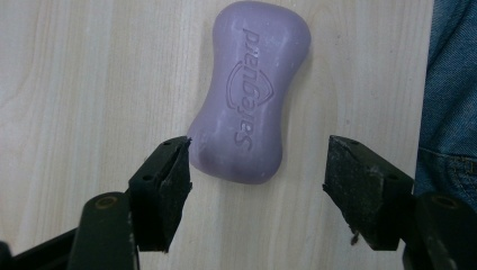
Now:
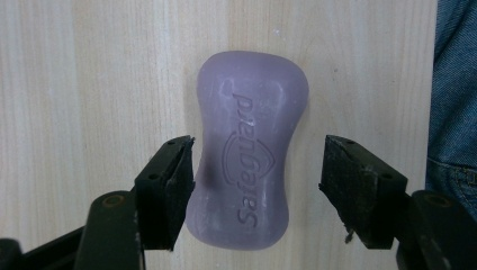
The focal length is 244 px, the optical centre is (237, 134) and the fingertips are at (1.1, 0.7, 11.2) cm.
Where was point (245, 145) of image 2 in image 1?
[249, 74]
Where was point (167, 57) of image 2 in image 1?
[190, 11]
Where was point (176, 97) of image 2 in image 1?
[193, 45]
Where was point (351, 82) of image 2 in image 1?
[352, 48]
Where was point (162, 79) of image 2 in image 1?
[184, 29]
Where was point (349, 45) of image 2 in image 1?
[352, 15]
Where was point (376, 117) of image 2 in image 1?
[373, 83]
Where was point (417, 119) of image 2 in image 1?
[412, 88]
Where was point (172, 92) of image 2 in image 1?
[191, 41]
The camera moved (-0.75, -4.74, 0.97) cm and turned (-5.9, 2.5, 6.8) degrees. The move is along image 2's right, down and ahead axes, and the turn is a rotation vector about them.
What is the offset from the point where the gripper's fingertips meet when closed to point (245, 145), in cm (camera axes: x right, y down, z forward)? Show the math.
Same point in image 1: (249, 74)
Lens distortion: small
Corrected for the turn = (249, 74) rotated by (5.9, -2.5, -6.8) degrees = (230, 46)
Parallax in y = 46 − 145 = -99 px
Pixels from centre = 46 − 134 = -88 px
Depth = (focal length × move down − pixels from centre × move ahead) / parallax = (244 × (-4.74) − (-88) × 0.97) / (-99) = (-1156.56 − (-85.36)) / (-99) = -1071.2 / (-99) = 10.8 cm
Right of the camera = (x − centre x) × depth / focal length = (245 − 237) × 10.8 / 244 = 0.4 cm
Down from the camera = (y − centre y) × depth / focal length = (145 − 134) × 10.8 / 244 = 0.5 cm
Offset = (right, down, depth) − fingertips = (0.4, 0.5, 10.8) − (1.1, 0.7, 11.2) = (-0.7, -0.2, -0.4) cm
If I closed now, would that point be between the fingertips? yes
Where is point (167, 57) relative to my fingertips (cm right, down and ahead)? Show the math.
Same point in image 1: (190, 11)
Lens distortion: small
Corrected for the turn = (190, 11) rotated by (5.9, -2.5, -6.8) degrees = (159, -16)
Parallax in y = -16 − 57 = -73 px
Pixels from centre = -16 − 134 = -150 px
Depth = (focal length × move down − pixels from centre × move ahead) / parallax = (244 × (-4.74) − (-150) × 0.97) / (-73) = (-1156.56 − (-145.5)) / (-73) = -1011.06 / (-73) = 13.9 cm
Right of the camera = (x − centre x) × depth / focal length = (167 − 237) × 13.9 / 244 = -4.0 cm
Down from the camera = (y − centre y) × depth / focal length = (57 − 134) × 13.9 / 244 = -4.4 cm
Offset = (right, down, depth) − fingertips = (-4.0, -4.4, 13.9) − (1.1, 0.7, 11.2) = (-5.1, -5.1, 2.7) cm
If I closed now, would that point be between the fingertips? no
